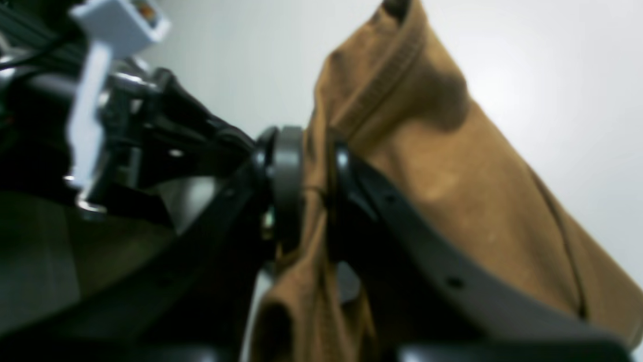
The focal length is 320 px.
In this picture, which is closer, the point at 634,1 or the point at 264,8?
the point at 634,1

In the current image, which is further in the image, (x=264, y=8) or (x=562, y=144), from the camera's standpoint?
(x=264, y=8)

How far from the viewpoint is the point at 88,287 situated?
1305 mm

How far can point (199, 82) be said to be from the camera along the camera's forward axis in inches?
12.99

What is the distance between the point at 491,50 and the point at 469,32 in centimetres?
2.2

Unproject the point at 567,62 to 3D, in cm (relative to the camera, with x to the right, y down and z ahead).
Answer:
(16.3, -7.9, 21.3)

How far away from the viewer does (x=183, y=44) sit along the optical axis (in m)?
0.359

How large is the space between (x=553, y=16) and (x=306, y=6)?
0.658 feet

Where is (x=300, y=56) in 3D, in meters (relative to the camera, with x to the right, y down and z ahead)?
(-0.020, -0.114, 0.288)

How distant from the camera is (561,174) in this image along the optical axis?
0.197 metres

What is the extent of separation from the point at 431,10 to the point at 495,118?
0.107 m

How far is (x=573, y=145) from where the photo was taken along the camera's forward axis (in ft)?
0.655

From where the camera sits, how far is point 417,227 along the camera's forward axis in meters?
0.073

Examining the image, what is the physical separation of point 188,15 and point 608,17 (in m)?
0.396

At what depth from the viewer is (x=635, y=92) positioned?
0.197 metres

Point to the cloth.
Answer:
(460,185)

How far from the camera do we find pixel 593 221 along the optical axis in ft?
0.613
